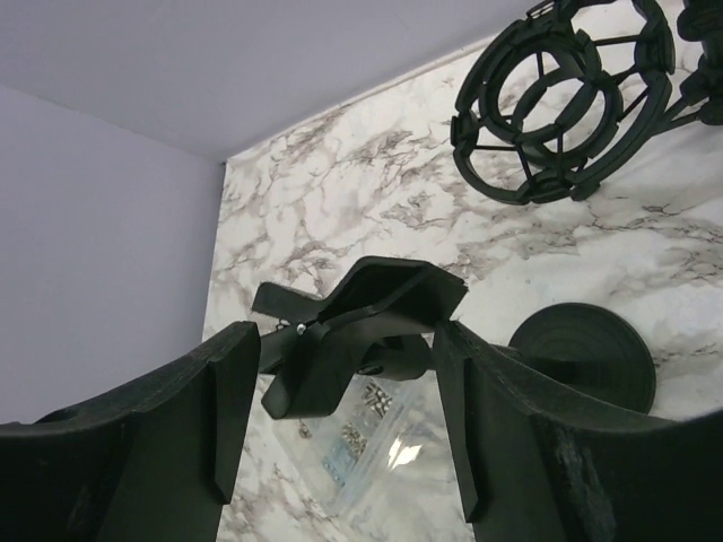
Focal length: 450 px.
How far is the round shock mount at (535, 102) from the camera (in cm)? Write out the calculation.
Real size ≈ 9.5 cm
Edges: (456, 102), (667, 102)
Size in pixels = 667 - 456 = 211 px
Depth = focal length × real size / size in pixels = 450 × 9.5 / 211 = 20.3 cm
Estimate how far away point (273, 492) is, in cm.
57.1
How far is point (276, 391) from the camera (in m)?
0.16
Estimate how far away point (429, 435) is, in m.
0.43
